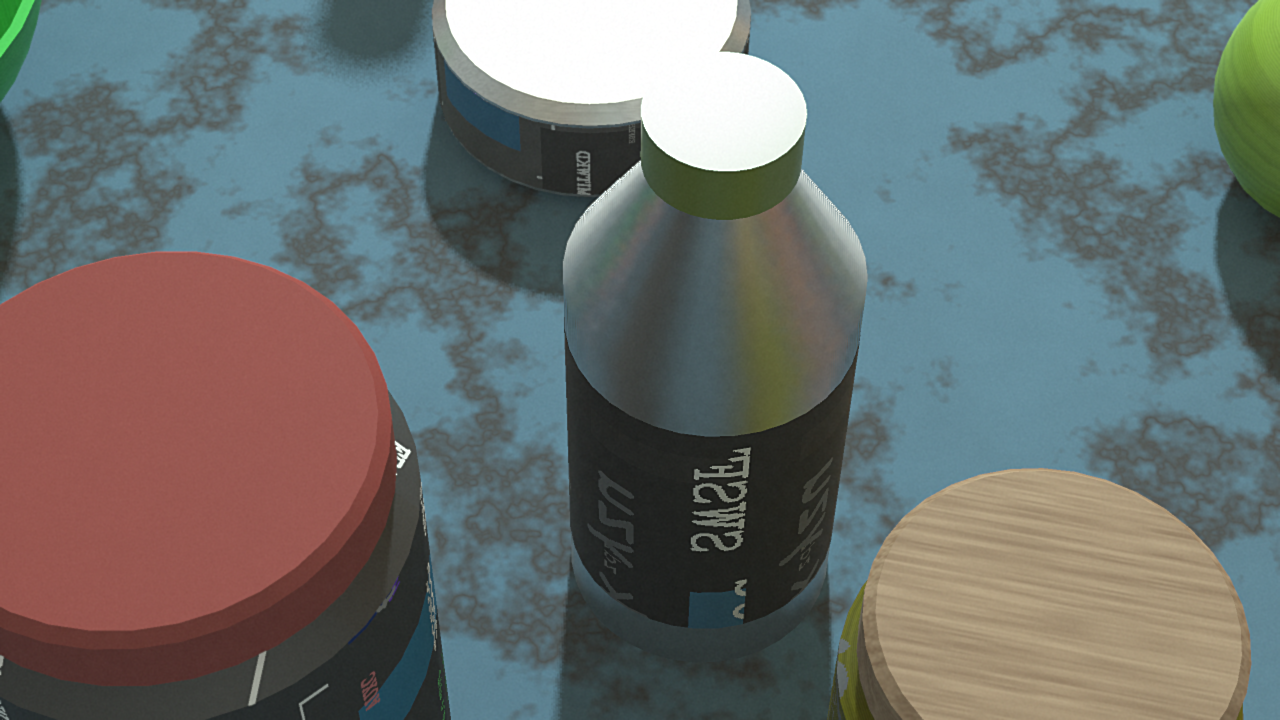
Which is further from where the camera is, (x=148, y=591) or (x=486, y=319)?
(x=486, y=319)

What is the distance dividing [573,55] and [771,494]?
16.5 cm

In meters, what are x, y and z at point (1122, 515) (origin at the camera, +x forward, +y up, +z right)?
(0.370, -0.027, 0.083)

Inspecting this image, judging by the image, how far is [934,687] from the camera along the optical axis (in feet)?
1.146

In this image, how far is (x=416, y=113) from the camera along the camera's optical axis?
59.2 centimetres

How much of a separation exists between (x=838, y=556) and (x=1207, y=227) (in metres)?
0.146

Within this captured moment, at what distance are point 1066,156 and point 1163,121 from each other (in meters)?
0.031

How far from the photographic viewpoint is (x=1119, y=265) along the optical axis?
1.838 feet

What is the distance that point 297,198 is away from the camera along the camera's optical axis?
0.572 metres

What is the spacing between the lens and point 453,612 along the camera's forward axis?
494mm

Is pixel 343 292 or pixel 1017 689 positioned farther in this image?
pixel 343 292

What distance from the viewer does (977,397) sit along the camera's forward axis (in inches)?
21.00

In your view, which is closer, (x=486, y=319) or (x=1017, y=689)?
(x=1017, y=689)

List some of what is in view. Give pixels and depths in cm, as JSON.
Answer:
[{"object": "bottle", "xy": [709, 369], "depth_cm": 40.5}]

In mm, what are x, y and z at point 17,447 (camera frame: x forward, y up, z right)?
(337, -14, -98)

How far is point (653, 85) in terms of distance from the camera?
39.3cm

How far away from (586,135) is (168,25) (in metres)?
0.141

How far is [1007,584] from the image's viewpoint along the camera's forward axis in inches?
14.24
